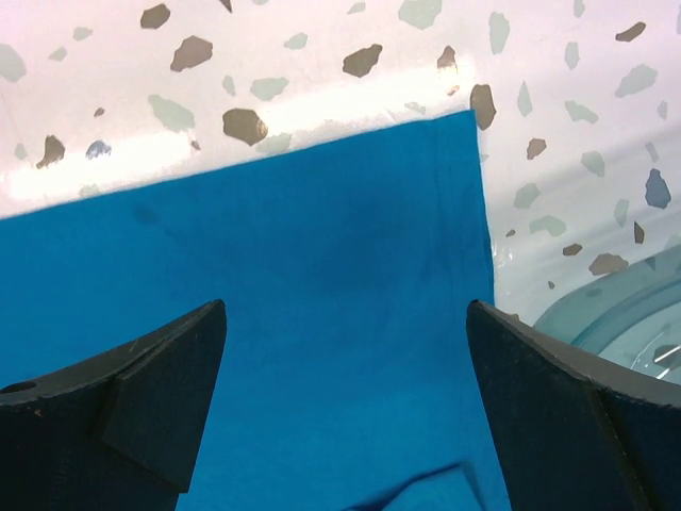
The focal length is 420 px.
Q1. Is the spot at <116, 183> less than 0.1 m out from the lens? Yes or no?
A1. No.

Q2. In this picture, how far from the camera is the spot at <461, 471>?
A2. I'd estimate 25.3 cm.

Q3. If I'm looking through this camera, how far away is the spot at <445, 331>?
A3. Roughly 22.8 cm from the viewpoint.

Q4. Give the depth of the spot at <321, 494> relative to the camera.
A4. Looks like 25.4 cm.

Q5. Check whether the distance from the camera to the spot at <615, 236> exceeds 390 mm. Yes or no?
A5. No.

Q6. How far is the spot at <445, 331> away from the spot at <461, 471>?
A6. Estimated: 9.4 cm.

